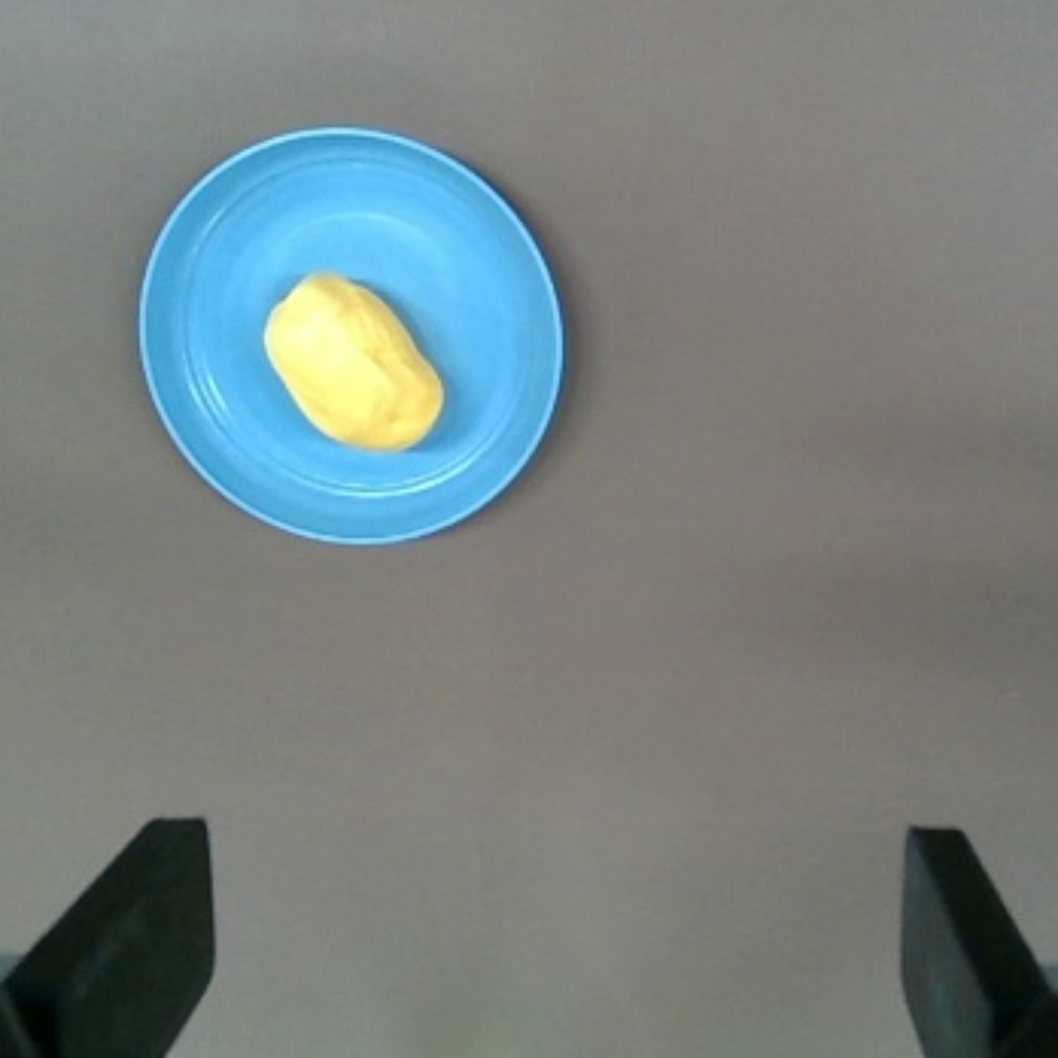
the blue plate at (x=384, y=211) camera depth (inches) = 21.7
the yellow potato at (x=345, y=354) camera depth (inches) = 20.6
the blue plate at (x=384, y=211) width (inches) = 7.8
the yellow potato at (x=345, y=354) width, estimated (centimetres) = 5.7
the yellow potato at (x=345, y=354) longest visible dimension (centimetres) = 8.6
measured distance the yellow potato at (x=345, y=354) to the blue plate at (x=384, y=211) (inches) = 3.0
